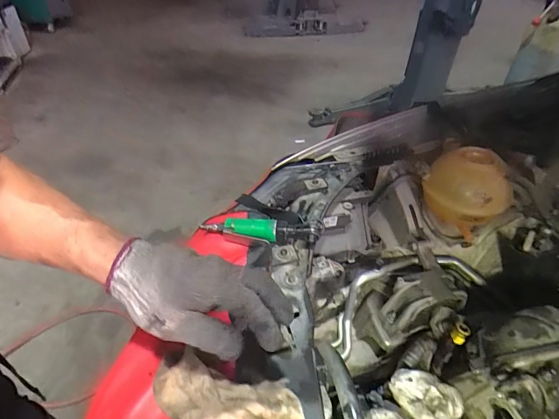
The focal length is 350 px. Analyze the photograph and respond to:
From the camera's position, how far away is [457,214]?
2.186 ft

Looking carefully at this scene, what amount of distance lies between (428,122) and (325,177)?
0.356 metres

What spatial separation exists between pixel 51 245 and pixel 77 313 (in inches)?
57.59

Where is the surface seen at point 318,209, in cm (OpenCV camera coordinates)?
(7.1, 0.0, 62.8)

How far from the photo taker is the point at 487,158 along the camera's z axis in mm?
674

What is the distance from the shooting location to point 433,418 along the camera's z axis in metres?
0.535

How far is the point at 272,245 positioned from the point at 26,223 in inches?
12.92

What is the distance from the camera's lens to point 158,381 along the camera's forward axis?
0.367 m

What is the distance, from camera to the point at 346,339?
2.436 feet

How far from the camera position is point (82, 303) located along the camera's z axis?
1532 millimetres

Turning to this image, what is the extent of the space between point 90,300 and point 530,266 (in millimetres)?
1597

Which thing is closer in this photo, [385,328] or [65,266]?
[65,266]

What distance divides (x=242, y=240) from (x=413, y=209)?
1.352 ft

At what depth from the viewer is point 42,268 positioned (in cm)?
155.3

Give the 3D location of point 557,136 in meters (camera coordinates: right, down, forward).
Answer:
(0.568, -0.149, 0.706)

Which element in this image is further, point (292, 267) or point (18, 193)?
point (292, 267)

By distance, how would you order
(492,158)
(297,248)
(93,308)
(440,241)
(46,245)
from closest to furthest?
(46,245) < (297,248) < (492,158) < (440,241) < (93,308)

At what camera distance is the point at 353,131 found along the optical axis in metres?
0.756

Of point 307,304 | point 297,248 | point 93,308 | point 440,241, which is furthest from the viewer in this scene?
point 93,308

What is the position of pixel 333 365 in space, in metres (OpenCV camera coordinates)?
(0.071, 0.203, 0.451)

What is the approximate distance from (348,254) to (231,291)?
0.474 meters

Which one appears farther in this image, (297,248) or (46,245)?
(297,248)

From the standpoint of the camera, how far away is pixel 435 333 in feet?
2.121
